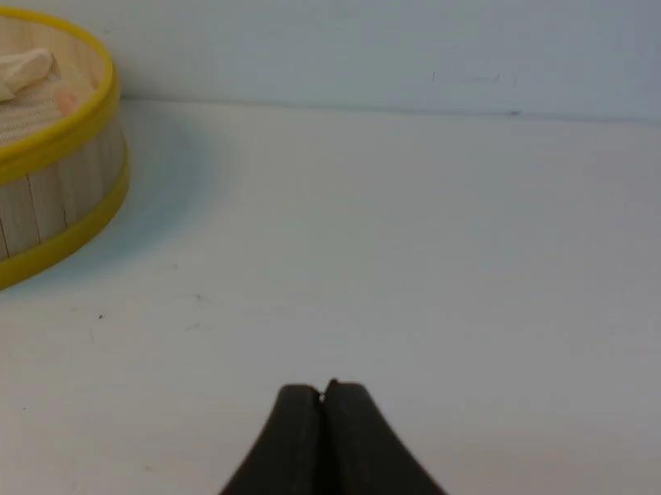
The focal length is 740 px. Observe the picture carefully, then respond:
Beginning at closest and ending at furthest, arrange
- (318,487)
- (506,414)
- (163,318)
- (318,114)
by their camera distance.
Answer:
(318,487), (506,414), (163,318), (318,114)

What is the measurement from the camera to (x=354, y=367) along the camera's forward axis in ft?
1.07

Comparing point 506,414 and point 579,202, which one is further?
point 579,202

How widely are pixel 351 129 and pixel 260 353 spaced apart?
9.45 inches

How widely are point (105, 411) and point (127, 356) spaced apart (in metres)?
0.03

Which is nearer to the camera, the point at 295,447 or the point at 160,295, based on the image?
the point at 295,447

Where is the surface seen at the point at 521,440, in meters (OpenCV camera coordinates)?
(0.075, 0.077, 0.297)

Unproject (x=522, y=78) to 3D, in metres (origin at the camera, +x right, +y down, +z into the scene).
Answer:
(0.135, -0.120, 0.531)

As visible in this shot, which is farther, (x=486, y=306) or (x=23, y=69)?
(x=23, y=69)

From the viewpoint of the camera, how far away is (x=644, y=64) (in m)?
0.52

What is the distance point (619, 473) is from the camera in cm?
28.6

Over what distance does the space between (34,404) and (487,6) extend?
0.38 m

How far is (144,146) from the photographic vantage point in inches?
19.52

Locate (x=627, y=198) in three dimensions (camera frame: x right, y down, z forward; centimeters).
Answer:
(17.9, -3.0, 45.7)

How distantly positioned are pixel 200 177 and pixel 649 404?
28.3cm

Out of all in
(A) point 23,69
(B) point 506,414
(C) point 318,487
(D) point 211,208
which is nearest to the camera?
(C) point 318,487

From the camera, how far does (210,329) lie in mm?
344

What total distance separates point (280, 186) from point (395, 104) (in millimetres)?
138

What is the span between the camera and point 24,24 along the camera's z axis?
19.28 inches

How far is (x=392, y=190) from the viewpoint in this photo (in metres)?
0.46

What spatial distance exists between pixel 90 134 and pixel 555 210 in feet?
0.88

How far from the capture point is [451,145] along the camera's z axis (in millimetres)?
509

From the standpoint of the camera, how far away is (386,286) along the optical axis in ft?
1.23
